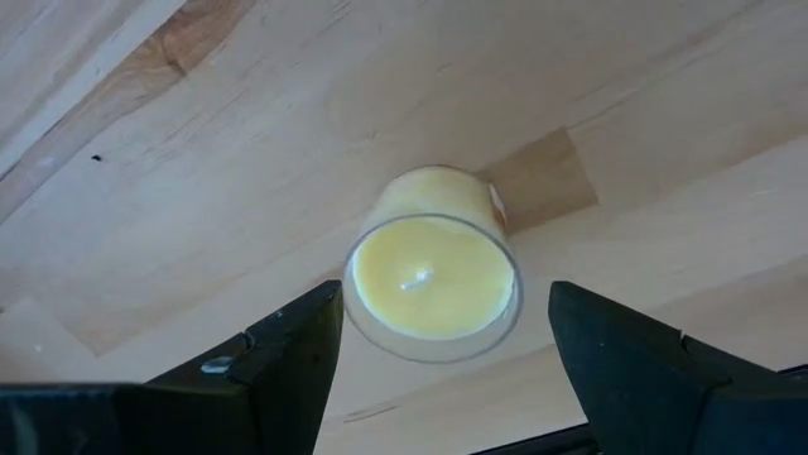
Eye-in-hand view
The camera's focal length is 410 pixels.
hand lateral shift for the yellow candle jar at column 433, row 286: 2mm to the left.
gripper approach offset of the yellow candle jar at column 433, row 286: 13mm.
